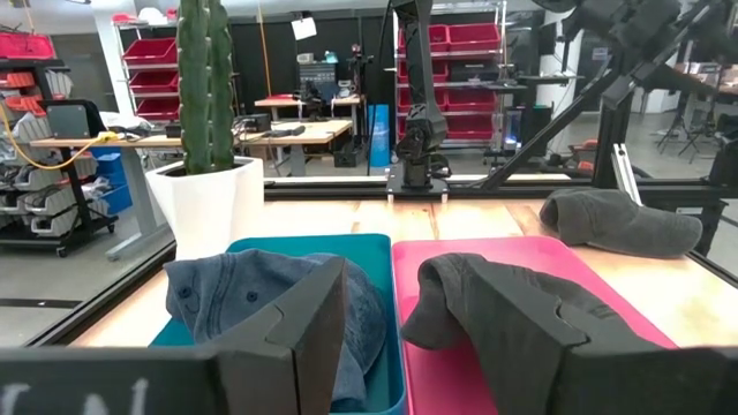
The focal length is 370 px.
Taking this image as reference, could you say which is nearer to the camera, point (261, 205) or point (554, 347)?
point (554, 347)

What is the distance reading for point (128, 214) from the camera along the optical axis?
3227mm

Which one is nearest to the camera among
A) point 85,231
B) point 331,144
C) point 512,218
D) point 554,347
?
point 554,347

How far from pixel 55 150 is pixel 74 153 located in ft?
0.317

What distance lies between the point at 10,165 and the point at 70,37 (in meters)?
2.269

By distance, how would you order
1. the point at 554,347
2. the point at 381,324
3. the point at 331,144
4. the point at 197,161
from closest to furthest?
the point at 554,347
the point at 381,324
the point at 197,161
the point at 331,144

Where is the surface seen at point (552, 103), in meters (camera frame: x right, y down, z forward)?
(1.724, -1.032, 3.541)

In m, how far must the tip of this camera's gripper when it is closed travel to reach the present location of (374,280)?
0.331

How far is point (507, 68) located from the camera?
374.9cm

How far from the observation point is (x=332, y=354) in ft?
0.286

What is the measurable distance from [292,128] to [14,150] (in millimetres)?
1781

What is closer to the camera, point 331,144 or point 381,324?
point 381,324

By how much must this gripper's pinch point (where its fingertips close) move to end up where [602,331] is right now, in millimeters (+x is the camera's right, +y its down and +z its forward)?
(29, 1, -47)

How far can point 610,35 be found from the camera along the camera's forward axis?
501 mm

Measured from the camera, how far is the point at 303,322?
6.8cm

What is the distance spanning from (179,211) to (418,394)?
349 millimetres

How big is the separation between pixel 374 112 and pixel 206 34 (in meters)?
3.236

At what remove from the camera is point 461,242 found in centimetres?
50.0

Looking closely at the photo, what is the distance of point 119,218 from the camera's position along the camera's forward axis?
3.147 metres

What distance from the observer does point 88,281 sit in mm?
2245

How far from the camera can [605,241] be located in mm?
529

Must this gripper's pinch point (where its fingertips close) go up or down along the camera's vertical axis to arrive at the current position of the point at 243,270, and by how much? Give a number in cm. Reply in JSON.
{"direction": "down", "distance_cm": 3.2}

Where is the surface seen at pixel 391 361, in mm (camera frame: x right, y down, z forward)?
(17, 133, 331)

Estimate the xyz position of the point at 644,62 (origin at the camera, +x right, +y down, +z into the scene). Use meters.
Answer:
(0.349, -0.191, 0.474)

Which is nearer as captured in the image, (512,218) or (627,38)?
(627,38)

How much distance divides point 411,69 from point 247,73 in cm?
427.9

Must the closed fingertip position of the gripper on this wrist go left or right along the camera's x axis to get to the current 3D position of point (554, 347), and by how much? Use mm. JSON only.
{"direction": "right", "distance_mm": 20}
